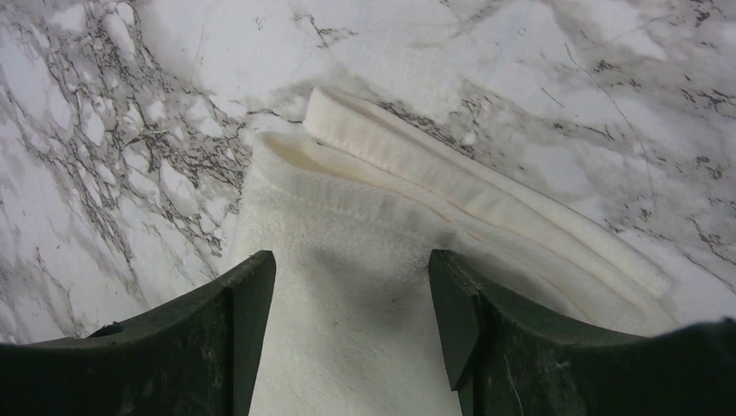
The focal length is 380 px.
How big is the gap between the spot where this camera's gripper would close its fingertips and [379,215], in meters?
0.019

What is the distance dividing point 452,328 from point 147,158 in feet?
0.700

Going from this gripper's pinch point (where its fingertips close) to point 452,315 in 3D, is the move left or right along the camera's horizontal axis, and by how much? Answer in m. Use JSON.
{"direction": "right", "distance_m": 0.032}

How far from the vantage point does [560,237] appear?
13.1 cm

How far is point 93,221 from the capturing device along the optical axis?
0.272m

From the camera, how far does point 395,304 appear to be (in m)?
0.157

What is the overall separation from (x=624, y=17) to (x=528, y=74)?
3.1cm

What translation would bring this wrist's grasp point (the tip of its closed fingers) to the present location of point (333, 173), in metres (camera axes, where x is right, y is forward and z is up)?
(-0.008, 0.006, 0.034)

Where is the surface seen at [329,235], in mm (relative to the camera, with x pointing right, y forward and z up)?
(-17, 159, -10)

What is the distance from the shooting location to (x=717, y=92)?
0.358 ft

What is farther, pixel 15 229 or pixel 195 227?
pixel 15 229

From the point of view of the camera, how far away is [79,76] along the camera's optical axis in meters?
0.253

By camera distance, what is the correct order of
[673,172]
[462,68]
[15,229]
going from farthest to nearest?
[15,229] → [462,68] → [673,172]

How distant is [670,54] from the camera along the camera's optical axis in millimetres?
112

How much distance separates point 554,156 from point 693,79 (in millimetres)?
43

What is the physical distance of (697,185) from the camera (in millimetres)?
114

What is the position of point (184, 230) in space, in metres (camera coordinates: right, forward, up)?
(-0.113, 0.226, -0.012)

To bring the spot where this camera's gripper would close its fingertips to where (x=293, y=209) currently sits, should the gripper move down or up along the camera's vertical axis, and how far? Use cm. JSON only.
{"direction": "up", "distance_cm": 1.9}

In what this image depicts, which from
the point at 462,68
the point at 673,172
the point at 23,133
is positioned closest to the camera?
the point at 673,172

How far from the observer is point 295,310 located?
173 mm

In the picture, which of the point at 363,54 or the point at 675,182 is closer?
the point at 675,182

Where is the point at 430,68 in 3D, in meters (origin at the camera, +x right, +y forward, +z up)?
(0.023, 0.146, 0.055)

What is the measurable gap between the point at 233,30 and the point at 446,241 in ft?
0.484

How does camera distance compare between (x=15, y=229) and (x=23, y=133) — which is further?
(x=15, y=229)

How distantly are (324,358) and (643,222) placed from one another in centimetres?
13.7

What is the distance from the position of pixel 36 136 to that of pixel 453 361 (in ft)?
1.154

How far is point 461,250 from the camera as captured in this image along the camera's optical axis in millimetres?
142
